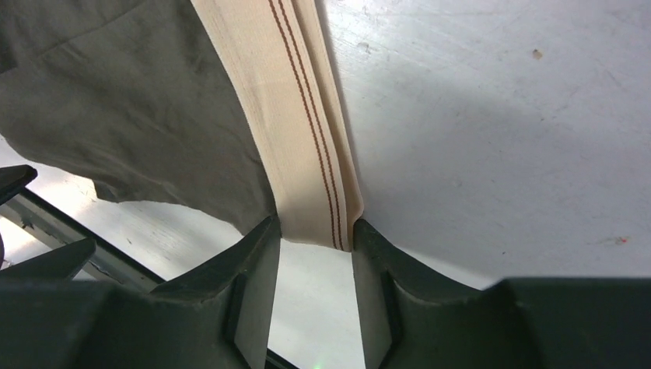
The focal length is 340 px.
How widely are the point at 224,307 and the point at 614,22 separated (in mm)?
99

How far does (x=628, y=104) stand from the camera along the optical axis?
7.9 centimetres

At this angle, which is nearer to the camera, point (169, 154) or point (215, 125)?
point (215, 125)

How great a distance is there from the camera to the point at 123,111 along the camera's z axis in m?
0.15

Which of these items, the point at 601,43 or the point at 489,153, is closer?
the point at 601,43

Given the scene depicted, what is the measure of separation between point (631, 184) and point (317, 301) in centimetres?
16.6

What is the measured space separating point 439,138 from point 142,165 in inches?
5.82

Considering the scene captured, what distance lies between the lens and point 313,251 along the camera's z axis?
179 millimetres

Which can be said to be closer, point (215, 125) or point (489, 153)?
point (489, 153)

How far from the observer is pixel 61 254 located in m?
0.23

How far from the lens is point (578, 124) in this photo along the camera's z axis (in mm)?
86

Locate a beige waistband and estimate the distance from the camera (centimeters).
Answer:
(298, 114), 11.8 centimeters

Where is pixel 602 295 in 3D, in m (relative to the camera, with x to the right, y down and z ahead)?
(0.028, 0.011, 0.034)

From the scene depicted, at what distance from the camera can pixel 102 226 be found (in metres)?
0.32

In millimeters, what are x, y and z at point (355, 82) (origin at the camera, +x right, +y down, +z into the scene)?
(10, -32, 107)

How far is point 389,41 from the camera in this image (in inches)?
3.73

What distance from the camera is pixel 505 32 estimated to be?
0.08 meters

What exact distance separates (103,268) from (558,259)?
468 mm
